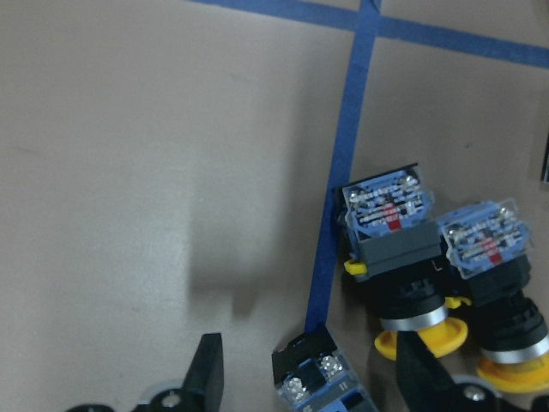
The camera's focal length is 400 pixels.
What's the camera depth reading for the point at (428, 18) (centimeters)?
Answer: I'd estimate 19.0cm.
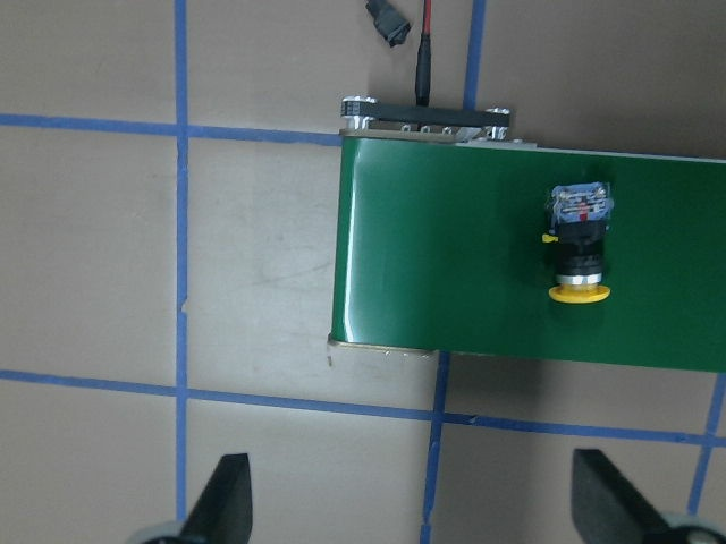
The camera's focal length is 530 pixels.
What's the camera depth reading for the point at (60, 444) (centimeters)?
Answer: I'd estimate 49.8cm.
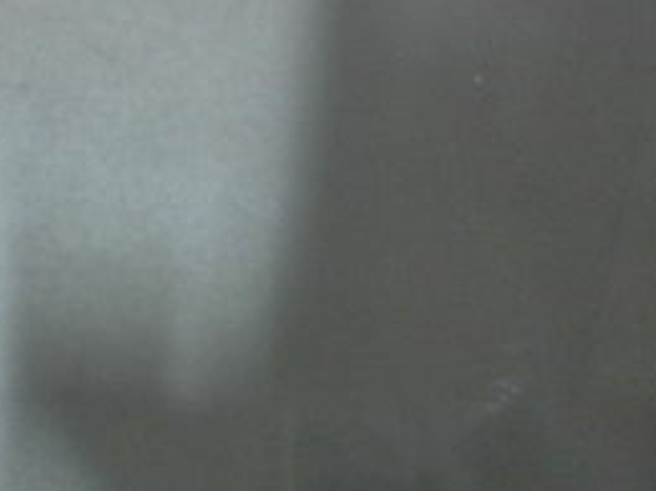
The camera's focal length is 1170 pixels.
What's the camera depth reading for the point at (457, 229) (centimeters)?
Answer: I'd estimate 16.6cm.
